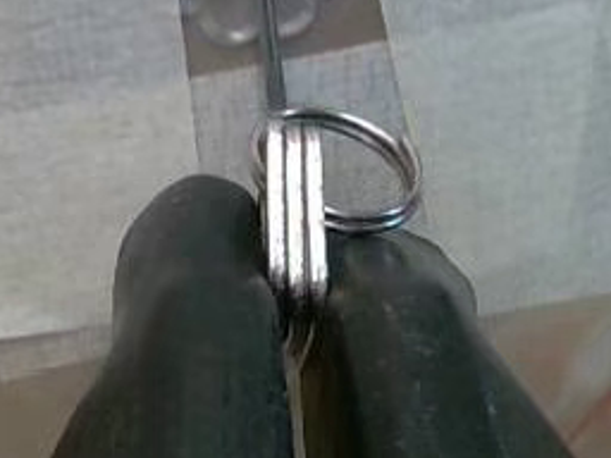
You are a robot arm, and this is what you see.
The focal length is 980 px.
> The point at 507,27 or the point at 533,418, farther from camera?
the point at 507,27
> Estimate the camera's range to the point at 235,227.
0.098 meters
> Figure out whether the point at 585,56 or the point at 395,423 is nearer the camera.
the point at 395,423
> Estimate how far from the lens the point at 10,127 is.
0.114 meters
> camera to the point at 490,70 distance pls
0.128 meters
